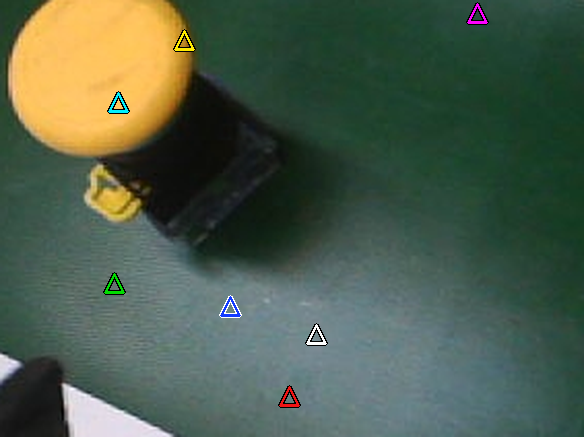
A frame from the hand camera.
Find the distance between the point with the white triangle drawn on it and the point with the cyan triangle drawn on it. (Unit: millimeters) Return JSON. {"result_mm": 88}
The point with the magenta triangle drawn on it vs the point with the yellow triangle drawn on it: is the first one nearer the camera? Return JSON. {"result": false}
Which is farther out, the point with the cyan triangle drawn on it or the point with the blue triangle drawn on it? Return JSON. {"result": "point with the blue triangle drawn on it"}
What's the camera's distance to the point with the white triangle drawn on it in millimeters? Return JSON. {"result_mm": 253}
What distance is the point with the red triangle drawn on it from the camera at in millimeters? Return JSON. {"result_mm": 251}
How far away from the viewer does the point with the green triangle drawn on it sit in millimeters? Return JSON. {"result_mm": 269}
